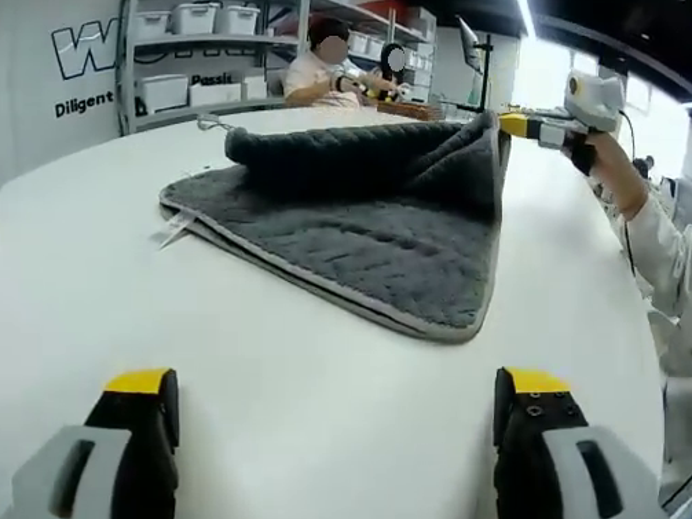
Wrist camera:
Could you check if point (x=494, y=293) is closer to the camera than 40 centimeters? Yes or no? -> Yes
Guess how far point (x=497, y=321) is from the lens. [centimeters] -> 17.7 centimeters
Can you tell how far point (x=377, y=30) is from the camera? [centimeters] -> 320.7 centimeters
